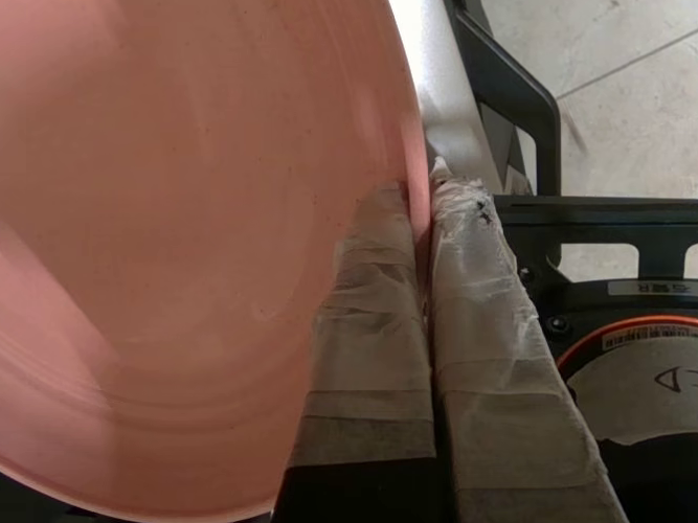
Is the spot at (627, 22) nearer than 1000mm to the camera or not? Write 1 for yes and 0 for no.
Answer: 1
Hey, which is nearer the camera, the spot at (46, 194) or the spot at (471, 110)? Answer in a sentence.
Answer: The nearer to the camera, of the spot at (46, 194) and the spot at (471, 110), is the spot at (46, 194).
does the spot at (509, 119) sit closer to the lens than the spot at (634, 124) does
Write 1 for yes and 0 for no.
Answer: 1
What distance is the spot at (496, 115) from the camera at? [mm] Answer in a sentence.
Answer: The z-distance from the camera to the spot at (496, 115) is 457mm.
Not the pixel distance, the real one: how far is the spot at (634, 124) from the spot at (627, 22)? [mm] Answer in a sentence.
Answer: distance from the spot at (634, 124) to the spot at (627, 22) is roughly 98mm
Roughly how far is the spot at (496, 115) from the spot at (471, 110) in the actual scene? [mm] Answer in a sentence.
Answer: The straight-line distance between the spot at (496, 115) and the spot at (471, 110) is 29mm.
